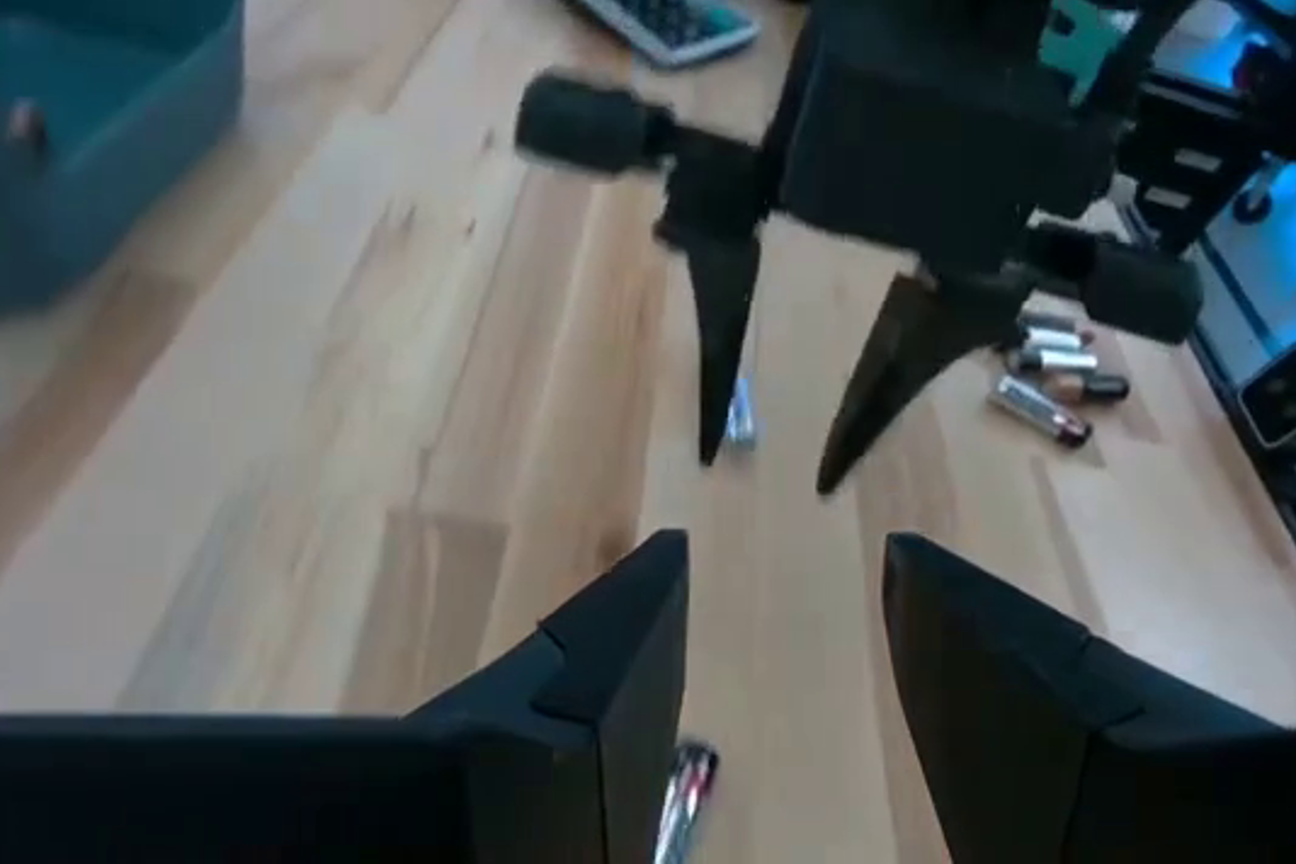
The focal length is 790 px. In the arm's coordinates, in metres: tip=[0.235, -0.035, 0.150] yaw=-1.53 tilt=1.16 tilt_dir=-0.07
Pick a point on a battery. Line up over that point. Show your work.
Battery: pixel (690, 780)
Going straight down, the gripper lands: below the picture
Gap right in the picture ≈ 0.018 m
Gap up in the picture ≈ 0.028 m
Picture right, in the arm's axes = (cos(yaw), sin(yaw)) = (cos(-1.53), sin(-1.53)) = (0.041, -0.999)
Picture up, in the arm's axes = (-sin(yaw), cos(yaw)) = (0.999, 0.041)
Move = gap right · picture right + gap up · picture up = 0.018 · (0.041, -0.999) + 0.028 · (0.999, 0.041) = (0.029, -0.017) m
Target = tip + move = (0.235, -0.035) + (0.029, -0.017) = (0.264, -0.052) m
Length of the move = √(0.029² + (-0.017)²) = 0.034 m
Lined up before moving (within 0.02 m)? 0.034 ≥ 0.02, so no
